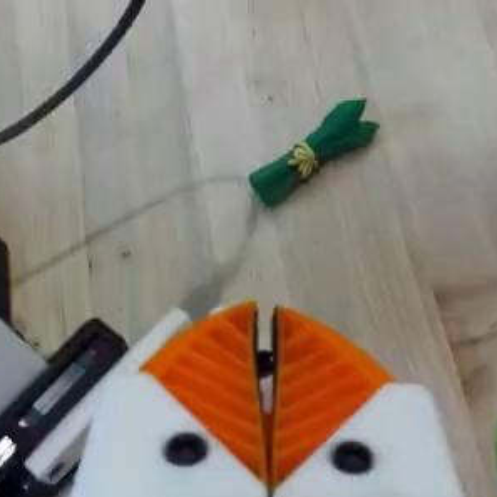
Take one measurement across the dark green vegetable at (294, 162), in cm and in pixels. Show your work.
True span ≈ 9.3 cm
Edge pixels: (253, 191), (362, 117)
Span in pixels = √((362 - 253)² + (191 - 117)²) = 132 px
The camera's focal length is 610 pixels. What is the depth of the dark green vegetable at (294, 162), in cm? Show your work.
Distance from the camera = focal length × true span / span in pixels = 610 × 9.3 / 132 = 43.0 cm
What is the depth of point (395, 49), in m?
0.465
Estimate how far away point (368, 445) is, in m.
0.142
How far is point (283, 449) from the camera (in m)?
0.143
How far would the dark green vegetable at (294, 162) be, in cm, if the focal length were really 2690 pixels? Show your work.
Distance from the camera = focal length × true span / span in pixels = 2690 × 9.3 / 132 = 189.5 cm
